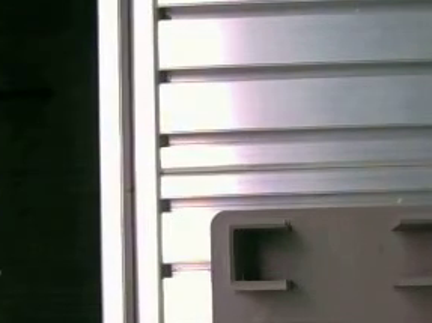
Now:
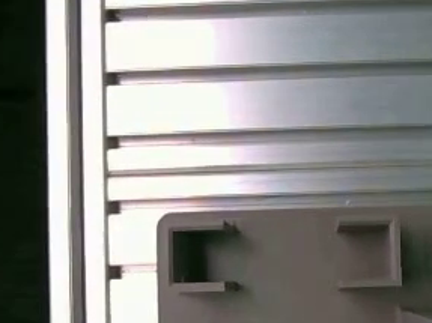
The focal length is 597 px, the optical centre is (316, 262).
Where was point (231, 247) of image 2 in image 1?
[283, 245]
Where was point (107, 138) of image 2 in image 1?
[160, 136]
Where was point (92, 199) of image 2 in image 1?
[145, 196]
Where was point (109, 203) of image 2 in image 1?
[161, 201]
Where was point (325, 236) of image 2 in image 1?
[383, 234]
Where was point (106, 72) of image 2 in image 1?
[158, 70]
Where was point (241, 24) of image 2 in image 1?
[291, 23]
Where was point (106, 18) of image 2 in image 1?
[158, 16]
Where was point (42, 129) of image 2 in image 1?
[58, 129]
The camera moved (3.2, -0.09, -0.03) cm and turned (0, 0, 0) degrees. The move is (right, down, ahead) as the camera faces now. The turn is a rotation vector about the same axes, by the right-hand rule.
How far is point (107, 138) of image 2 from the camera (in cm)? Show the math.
Match in image 1: (160, 136)
Lens distortion: small
Without the rotation = (160, 136) rotated by (0, 0, 0) degrees = (160, 136)
Disparity in x = 160 − 107 = 53 px
Pixels from centre = 160 − 316 = -156 px
Depth = (focal length × move right − pixels from centre × move ahead) / disparity = (597 × 3.2 − (-156) × (-0.03)) / 53 = (1910.4 − 4.68) / 53 = 1905.72 / 53 = 36.0 cm
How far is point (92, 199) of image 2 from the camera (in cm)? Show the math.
Match in image 1: (145, 196)
Lens distortion: small
Without the rotation = (145, 196) rotated by (0, 0, 0) degrees = (145, 196)
Disparity in x = 145 − 92 = 53 px
Pixels from centre = 145 − 316 = -171 px
Depth = (focal length × move right − pixels from centre × move ahead) / disparity = (597 × 3.2 − (-171) × (-0.03)) / 53 = (1910.4 − 5.13) / 53 = 1905.27 / 53 = 35.9 cm
